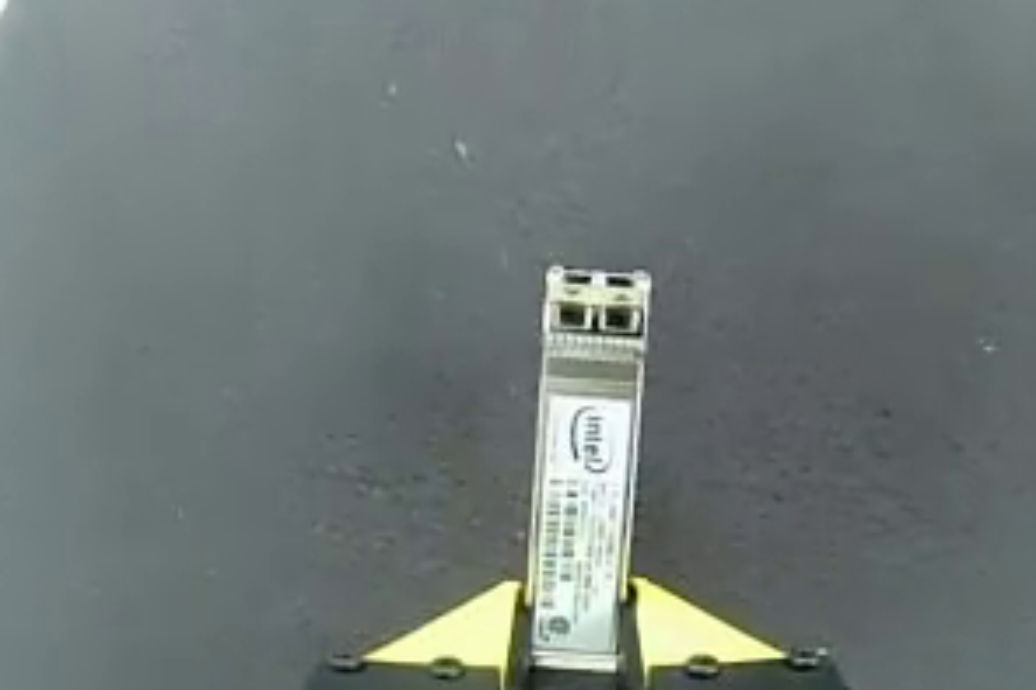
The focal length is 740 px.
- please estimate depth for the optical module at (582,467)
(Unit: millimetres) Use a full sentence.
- Relative to the camera, the optical module at (582,467) sits at a depth of 102 mm.
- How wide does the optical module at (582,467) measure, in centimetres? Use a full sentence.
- A gripper closing on the optical module at (582,467) needs an opening of about 1.4 cm.
